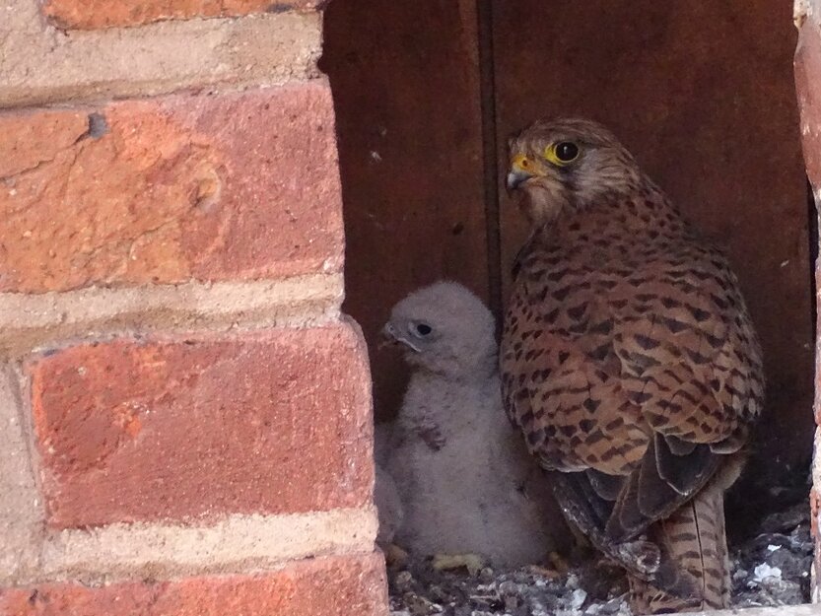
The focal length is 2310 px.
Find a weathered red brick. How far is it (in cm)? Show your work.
Location: (203, 426)
Edge pixels: (36, 438), (371, 412)
Apparent span = sqrt((371 - 36)^2 + (438 - 412)^2) = 336 px
True span: about 12.5 cm
Distance from the camera = focal length * true span / apparent span = 2310 * 12.5 / 336 = 85.9 cm
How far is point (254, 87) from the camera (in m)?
0.853
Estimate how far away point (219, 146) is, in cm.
85.1
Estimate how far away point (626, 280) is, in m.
1.240
